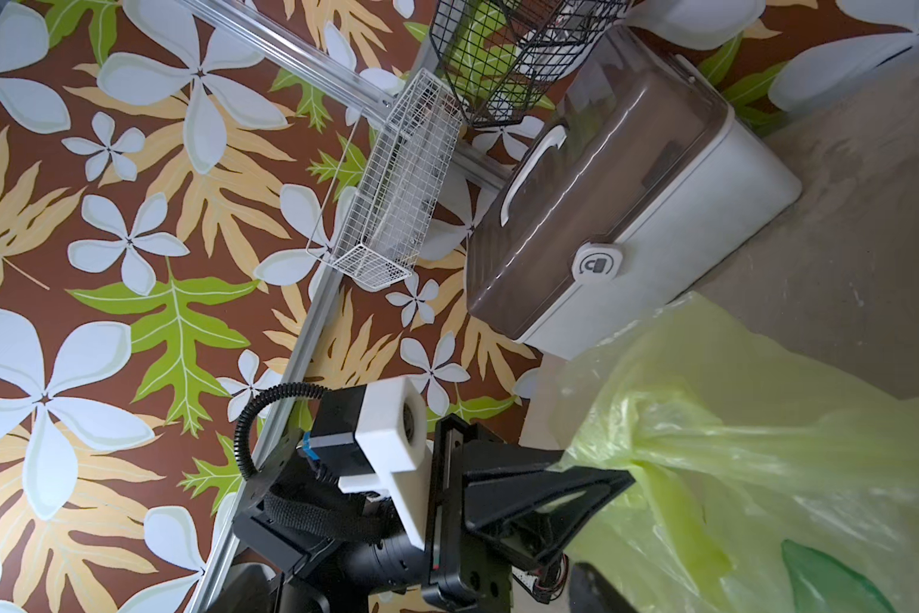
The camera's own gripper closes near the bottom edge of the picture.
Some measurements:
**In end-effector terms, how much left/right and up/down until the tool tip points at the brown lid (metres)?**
It needs 0.199 m right and 0.110 m up.

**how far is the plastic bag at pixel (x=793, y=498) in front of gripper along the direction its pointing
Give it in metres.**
Roughly 0.048 m ahead of the tips.

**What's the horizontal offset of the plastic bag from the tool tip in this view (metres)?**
About 0.137 m right, I think.

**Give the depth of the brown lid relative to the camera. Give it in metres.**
Roughly 0.363 m.

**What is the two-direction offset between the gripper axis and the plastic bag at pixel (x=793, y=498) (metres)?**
It's 0.137 m right and 0.021 m down.

